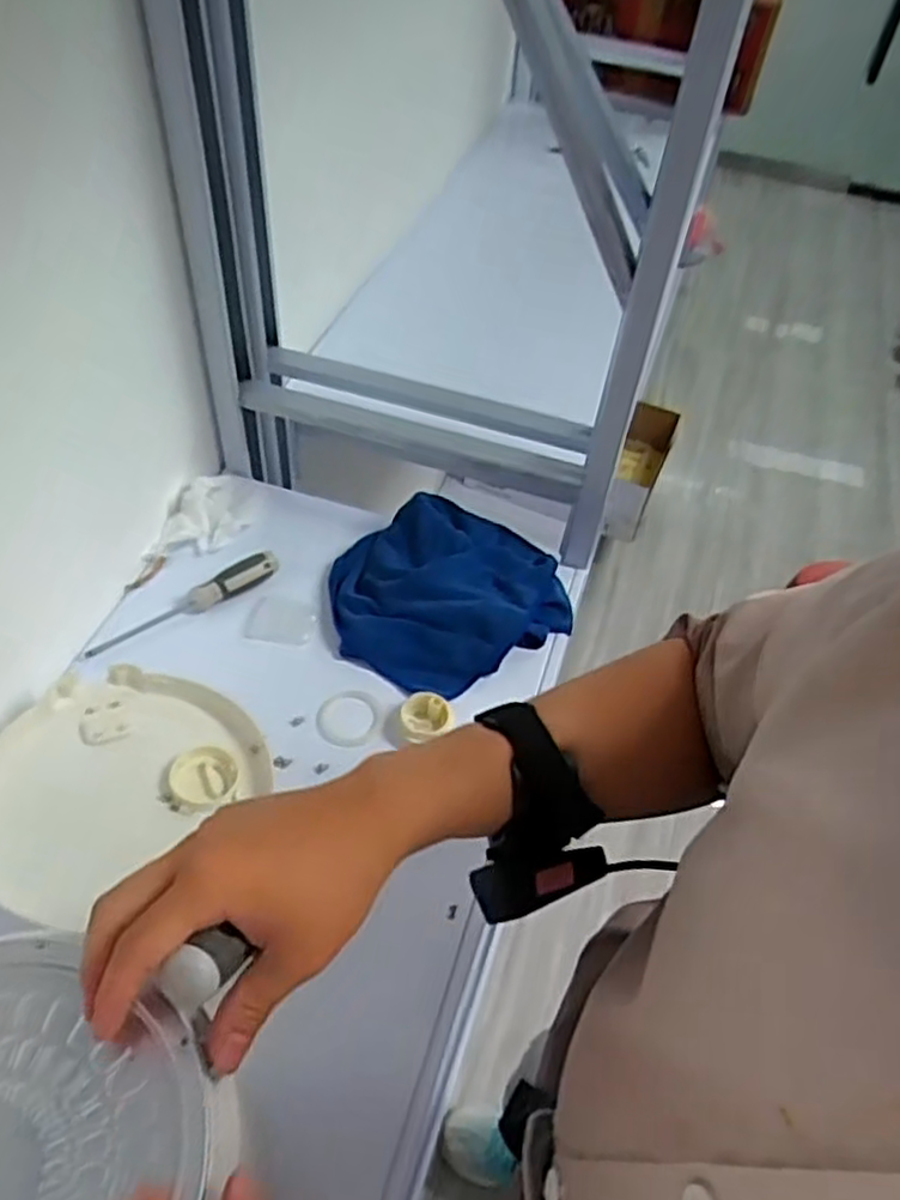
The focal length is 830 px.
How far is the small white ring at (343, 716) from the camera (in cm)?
71.3
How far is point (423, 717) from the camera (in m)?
0.69
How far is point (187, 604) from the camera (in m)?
0.76
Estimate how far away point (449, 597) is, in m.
0.76
